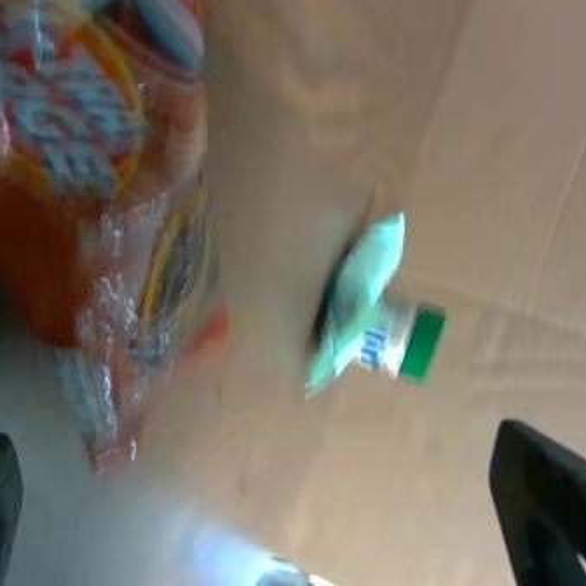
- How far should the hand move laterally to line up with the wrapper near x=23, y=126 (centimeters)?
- Left 2.6 cm.
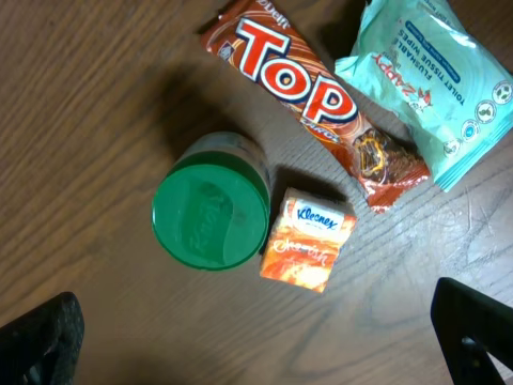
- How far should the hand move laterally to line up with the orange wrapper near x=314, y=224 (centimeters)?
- Right 4.5 cm.
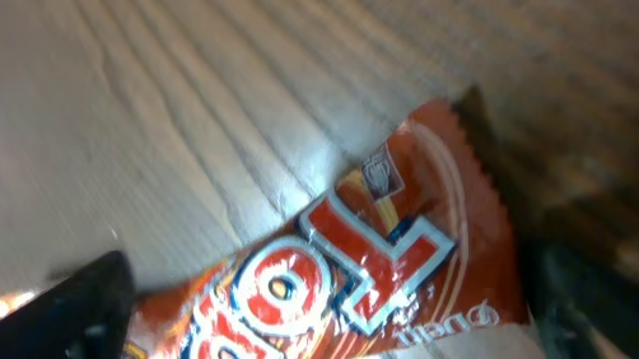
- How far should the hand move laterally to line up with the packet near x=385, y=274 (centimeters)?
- Right 1.5 cm.
